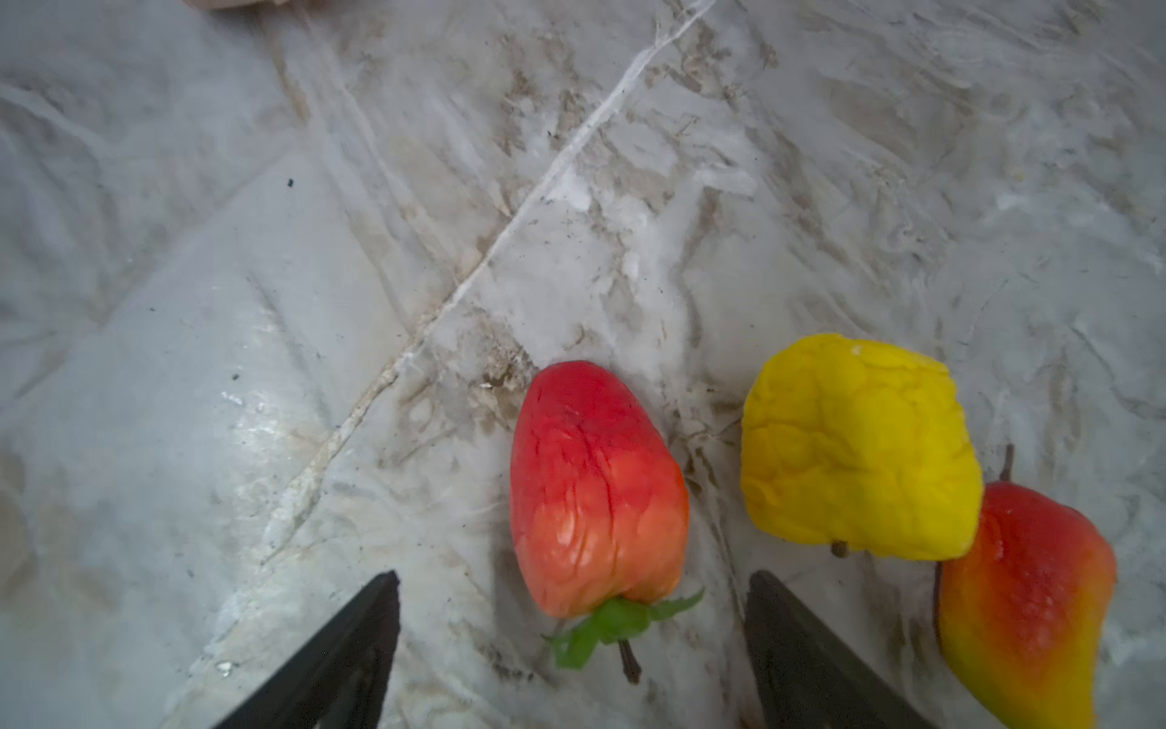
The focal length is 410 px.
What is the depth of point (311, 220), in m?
0.150
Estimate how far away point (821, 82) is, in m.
0.206
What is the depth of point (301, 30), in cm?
16.1
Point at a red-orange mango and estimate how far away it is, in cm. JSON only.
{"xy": [1028, 587], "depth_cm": 13.9}
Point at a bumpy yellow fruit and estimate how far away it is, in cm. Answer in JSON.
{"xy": [858, 448], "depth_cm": 11.1}
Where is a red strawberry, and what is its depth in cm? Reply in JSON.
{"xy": [593, 486], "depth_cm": 10.9}
